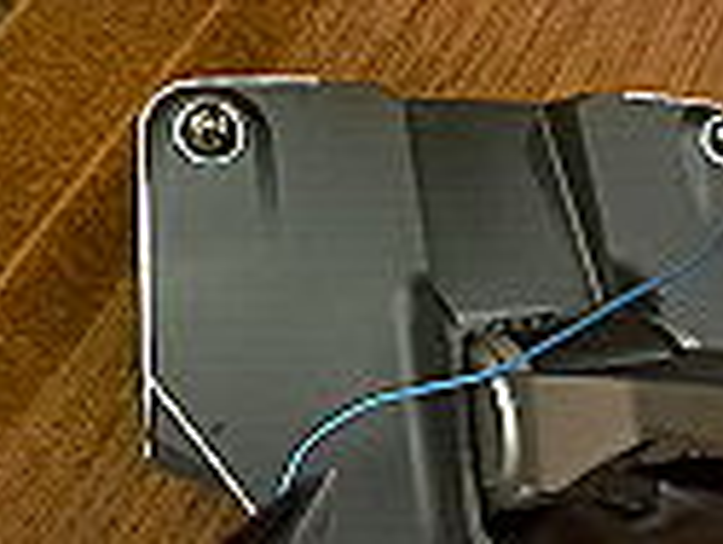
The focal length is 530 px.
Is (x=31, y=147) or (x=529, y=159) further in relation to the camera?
(x=31, y=147)

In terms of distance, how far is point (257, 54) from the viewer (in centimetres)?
77.5

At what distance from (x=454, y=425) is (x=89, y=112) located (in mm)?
610

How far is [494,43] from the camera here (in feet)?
2.31

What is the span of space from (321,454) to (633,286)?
33.5 cm

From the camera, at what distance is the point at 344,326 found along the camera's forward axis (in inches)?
16.64

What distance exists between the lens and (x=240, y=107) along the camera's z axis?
443 millimetres

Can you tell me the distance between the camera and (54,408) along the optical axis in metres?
0.67

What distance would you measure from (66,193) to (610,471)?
677mm

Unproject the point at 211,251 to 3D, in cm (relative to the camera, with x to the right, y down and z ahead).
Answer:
(-11.6, -1.6, 42.1)

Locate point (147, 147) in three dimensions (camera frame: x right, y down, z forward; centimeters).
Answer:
(-16.6, -9.8, 42.6)

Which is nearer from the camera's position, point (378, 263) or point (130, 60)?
point (378, 263)

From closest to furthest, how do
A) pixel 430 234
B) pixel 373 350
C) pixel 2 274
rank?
pixel 373 350
pixel 430 234
pixel 2 274

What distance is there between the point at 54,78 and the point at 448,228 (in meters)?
0.54

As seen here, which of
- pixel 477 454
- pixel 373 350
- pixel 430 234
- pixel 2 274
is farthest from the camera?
pixel 2 274

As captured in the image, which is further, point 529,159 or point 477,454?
point 529,159

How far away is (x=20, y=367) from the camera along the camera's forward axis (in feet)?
2.16

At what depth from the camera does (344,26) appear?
0.79 meters

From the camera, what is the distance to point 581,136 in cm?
52.4

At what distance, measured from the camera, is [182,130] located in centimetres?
42.6

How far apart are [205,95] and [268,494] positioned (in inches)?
12.40

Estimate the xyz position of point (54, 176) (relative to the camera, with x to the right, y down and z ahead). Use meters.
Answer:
(-0.378, -0.119, 0.685)

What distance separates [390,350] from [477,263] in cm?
13.2
